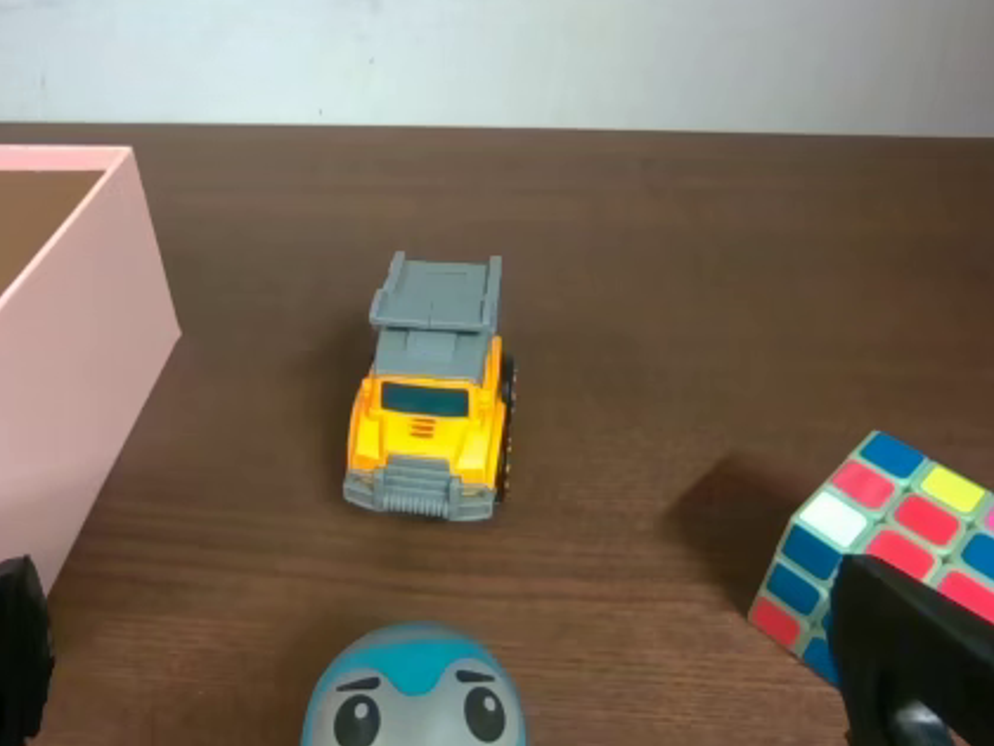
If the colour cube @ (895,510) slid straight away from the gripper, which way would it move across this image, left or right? right
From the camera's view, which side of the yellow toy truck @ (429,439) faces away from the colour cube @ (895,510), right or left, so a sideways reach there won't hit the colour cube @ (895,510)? left
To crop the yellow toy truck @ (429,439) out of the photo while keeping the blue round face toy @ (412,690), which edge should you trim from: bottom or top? top
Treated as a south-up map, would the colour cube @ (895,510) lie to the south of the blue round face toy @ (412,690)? yes
